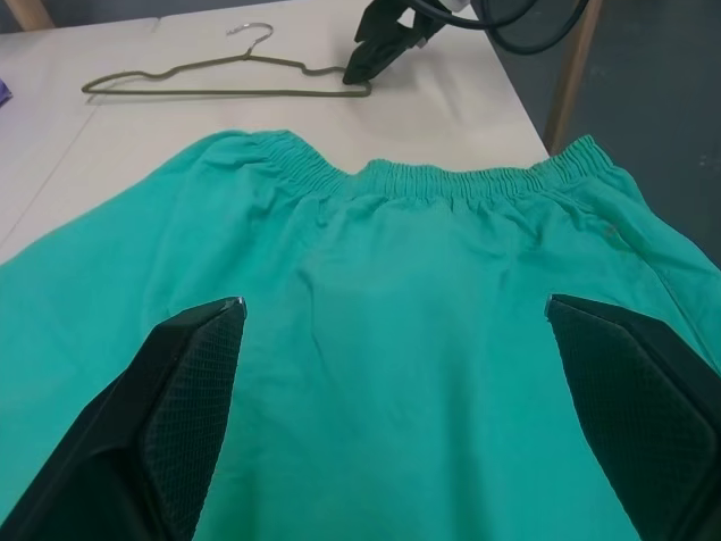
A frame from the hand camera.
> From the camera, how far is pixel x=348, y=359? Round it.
~20 centimeters.
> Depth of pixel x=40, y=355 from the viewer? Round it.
~22 centimeters.
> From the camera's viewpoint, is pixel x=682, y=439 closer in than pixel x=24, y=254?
Yes.
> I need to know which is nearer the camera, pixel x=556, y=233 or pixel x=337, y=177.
Pixel x=556, y=233.
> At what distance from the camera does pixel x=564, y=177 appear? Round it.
~26 centimeters.
